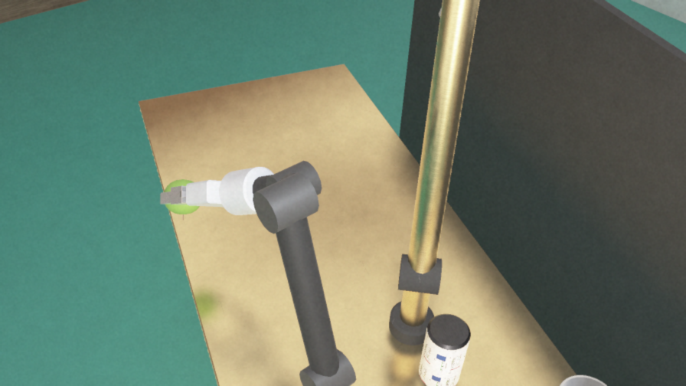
Please tell me whether the point at column 607, row 126 or the can at column 444, row 350 is farther from the camera. Format: JSON
Answer:
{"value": "point at column 607, row 126"}
Please tell me whether the point at column 192, row 319 or the point at column 449, row 351 is farther from the camera. Format: JSON
Answer:
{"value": "point at column 192, row 319"}
Please tell me whether the point at column 576, row 360 or the point at column 436, row 342 is farther from the camera. Format: JSON
Answer:
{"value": "point at column 576, row 360"}
From the camera, how far is the point at column 413, row 296? Give it in centimetres. Format: JSON
Answer:
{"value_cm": 101.8}
From the camera, how far is the point at column 445, row 309? Give it in centimetres. Format: JSON
Answer:
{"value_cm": 114.2}
